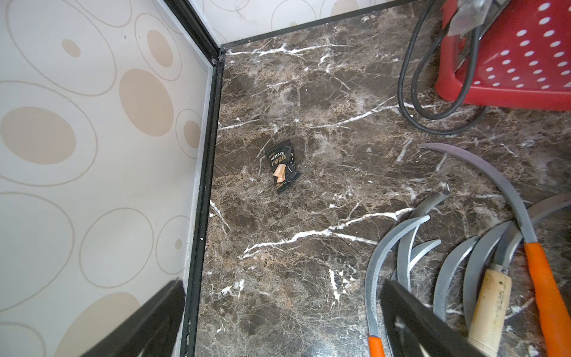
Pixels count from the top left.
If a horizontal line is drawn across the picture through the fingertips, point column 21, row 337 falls below it.
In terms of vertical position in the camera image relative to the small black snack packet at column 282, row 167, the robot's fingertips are further down.
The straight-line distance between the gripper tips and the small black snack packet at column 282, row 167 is 10.0 inches.
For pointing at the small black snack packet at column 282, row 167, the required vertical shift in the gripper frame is down.
